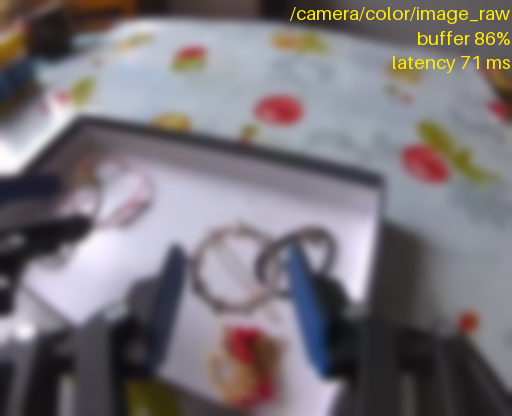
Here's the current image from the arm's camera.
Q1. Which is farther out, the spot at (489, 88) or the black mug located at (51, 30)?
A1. The black mug located at (51, 30) is further.

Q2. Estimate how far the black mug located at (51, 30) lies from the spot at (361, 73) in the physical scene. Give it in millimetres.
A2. approx 605 millimeters

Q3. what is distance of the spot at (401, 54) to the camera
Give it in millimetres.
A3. I'd say 435 millimeters.

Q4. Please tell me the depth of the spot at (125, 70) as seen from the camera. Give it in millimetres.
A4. The spot at (125, 70) sits about 423 millimeters away.

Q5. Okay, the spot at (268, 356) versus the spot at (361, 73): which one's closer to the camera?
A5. Should be the spot at (268, 356).

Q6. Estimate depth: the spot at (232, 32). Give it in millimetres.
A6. About 496 millimeters from the camera.

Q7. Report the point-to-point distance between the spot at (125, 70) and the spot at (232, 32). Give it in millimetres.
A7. Around 208 millimeters, point to point.

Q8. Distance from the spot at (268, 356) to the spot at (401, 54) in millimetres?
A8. roughly 496 millimeters

